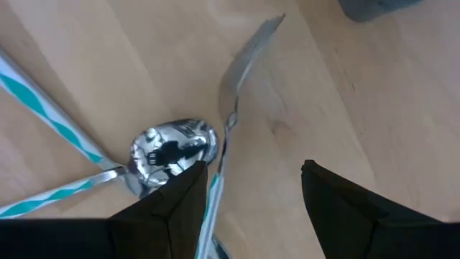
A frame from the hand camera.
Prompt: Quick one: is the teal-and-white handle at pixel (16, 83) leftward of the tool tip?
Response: yes

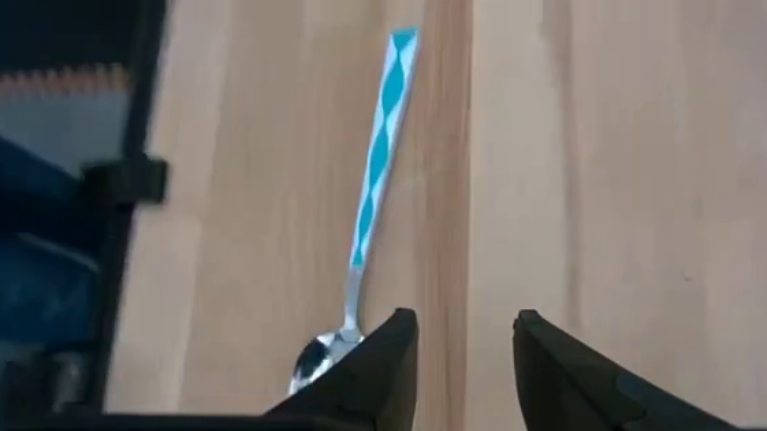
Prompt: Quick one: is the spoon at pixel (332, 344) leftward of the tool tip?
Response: yes

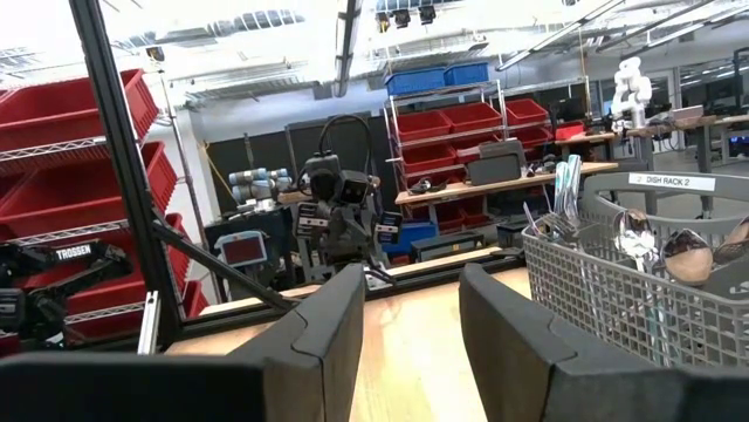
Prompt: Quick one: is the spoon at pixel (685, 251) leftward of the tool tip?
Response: no

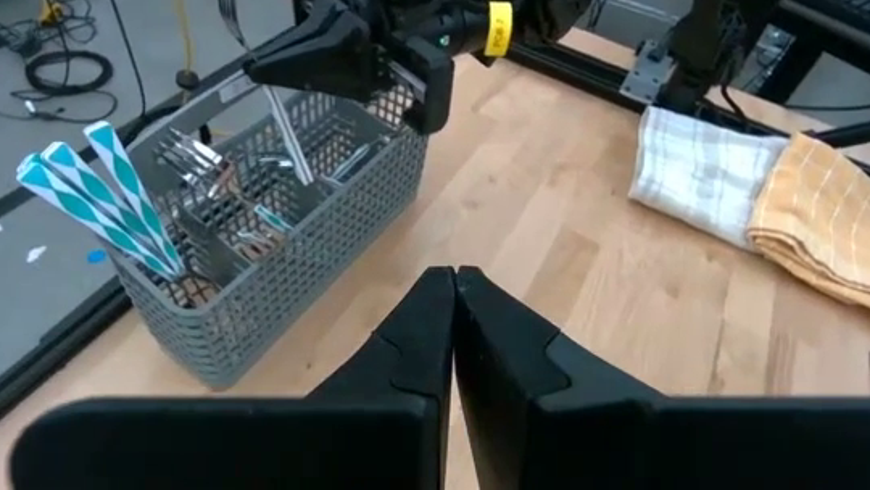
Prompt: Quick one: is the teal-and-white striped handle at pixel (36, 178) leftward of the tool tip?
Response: yes

